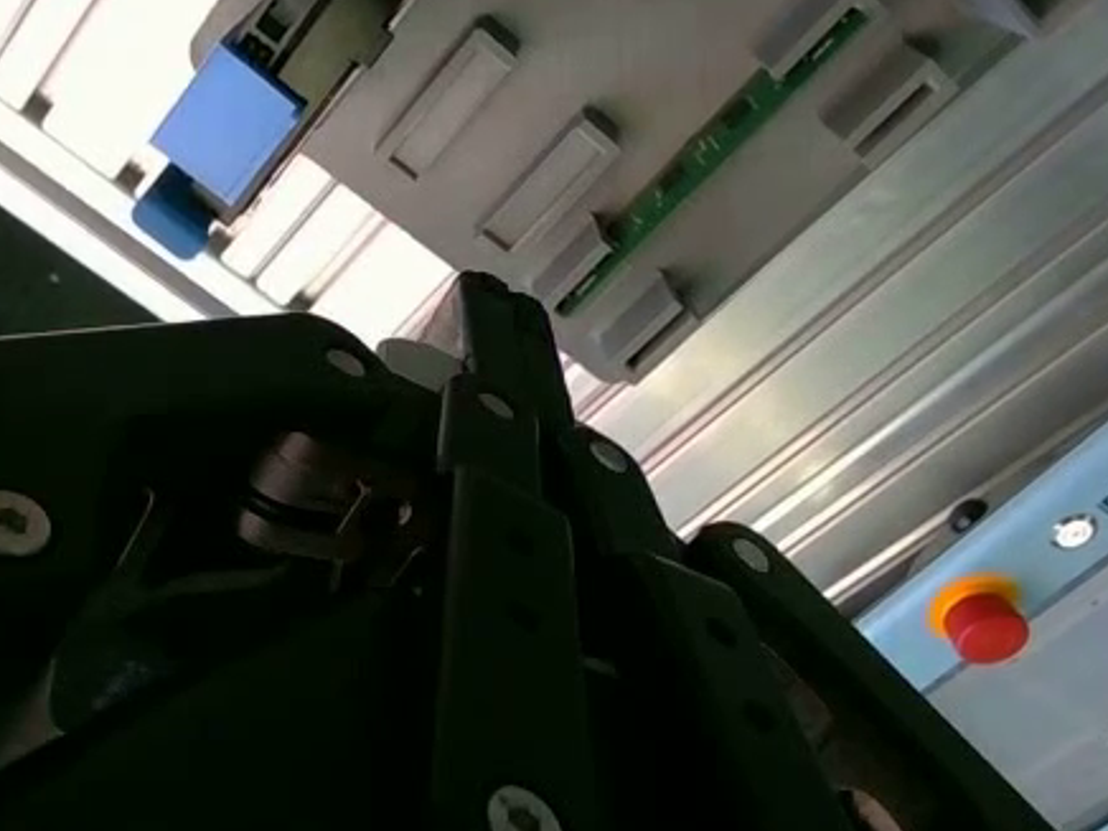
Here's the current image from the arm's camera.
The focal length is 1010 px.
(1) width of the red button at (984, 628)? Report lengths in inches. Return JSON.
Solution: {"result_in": 1.1}
